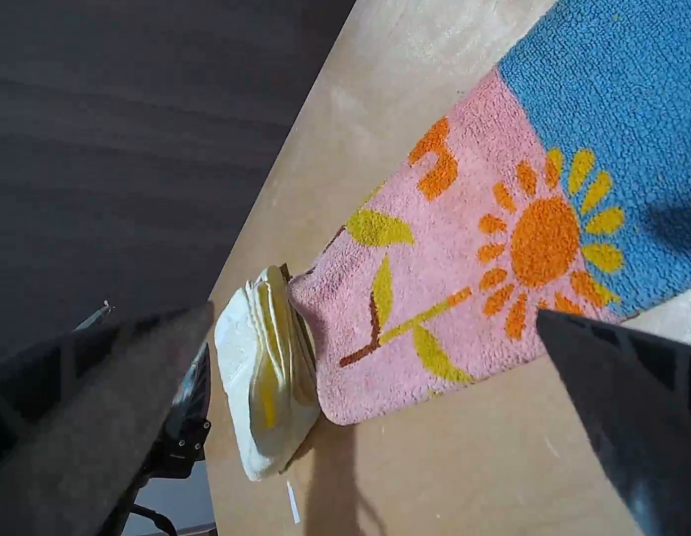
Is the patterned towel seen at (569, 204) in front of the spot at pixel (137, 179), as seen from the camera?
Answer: Yes.
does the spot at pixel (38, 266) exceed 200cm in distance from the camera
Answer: No.
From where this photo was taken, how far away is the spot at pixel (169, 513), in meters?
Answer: Maybe 1.584m.
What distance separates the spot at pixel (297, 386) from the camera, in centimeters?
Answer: Around 48.3cm.
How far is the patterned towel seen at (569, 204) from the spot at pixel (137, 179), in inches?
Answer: They're about 51.4in apart.
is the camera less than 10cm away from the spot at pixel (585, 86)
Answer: No.
